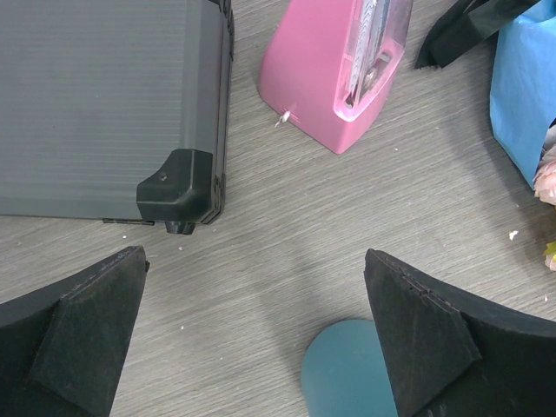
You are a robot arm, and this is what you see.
The distance between the lens and pixel 135,70 is 26.5 cm.
Looking at pixel 57,193 and pixel 439,39, the camera sits closer to pixel 57,193.
Along the camera's viewing axis, pixel 260,327 is 34.3 cm out.
Behind pixel 405,301, at a greater camera distance, sits pixel 537,145, by 19.3 cm.
Pixel 376,261 is at a depth of 13.7 cm.
As the crow flies, pixel 260,327 to pixel 135,70 is 23.9 cm.
